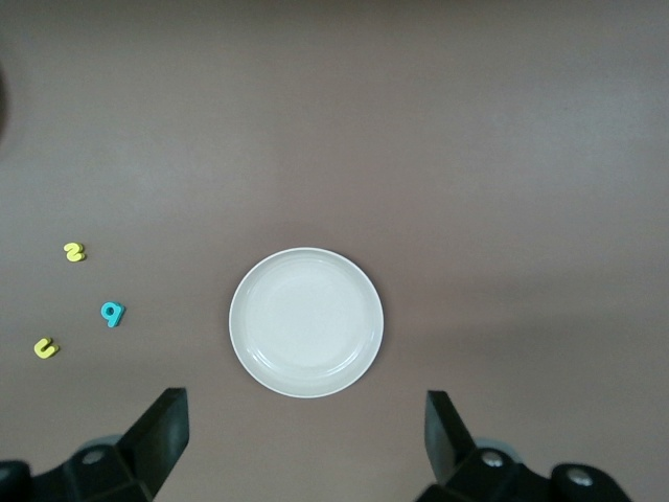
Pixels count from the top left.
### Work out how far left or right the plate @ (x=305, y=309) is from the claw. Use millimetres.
left: 27 mm

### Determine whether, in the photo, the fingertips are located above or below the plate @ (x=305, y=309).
below

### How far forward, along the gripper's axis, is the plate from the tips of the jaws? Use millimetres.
around 370 mm

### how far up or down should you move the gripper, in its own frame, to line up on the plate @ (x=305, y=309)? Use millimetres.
down: 58 mm

